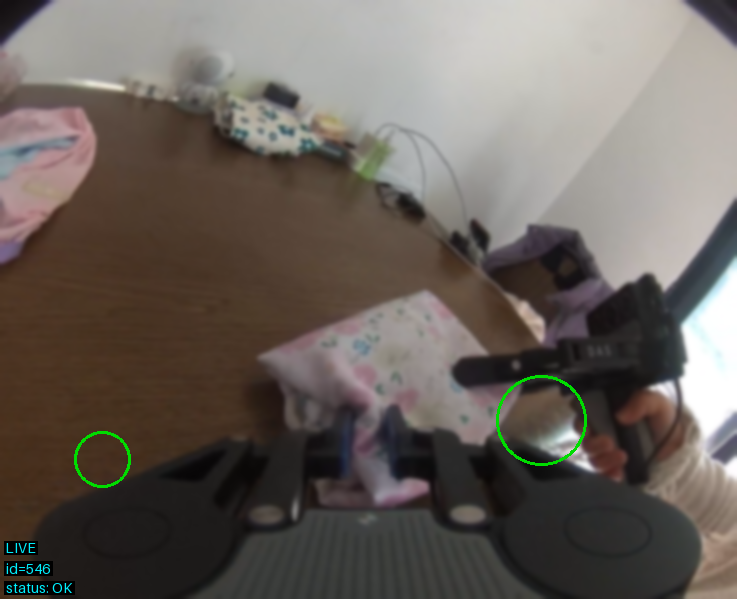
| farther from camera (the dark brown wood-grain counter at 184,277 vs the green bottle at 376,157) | The green bottle. |
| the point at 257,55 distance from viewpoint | 48 centimeters. |
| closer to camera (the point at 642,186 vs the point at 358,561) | The point at 358,561. |
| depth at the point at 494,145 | 89 centimeters. |
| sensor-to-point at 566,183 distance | 114 centimeters. |
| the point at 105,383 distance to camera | 13 centimeters. |
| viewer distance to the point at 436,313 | 24 centimeters. |
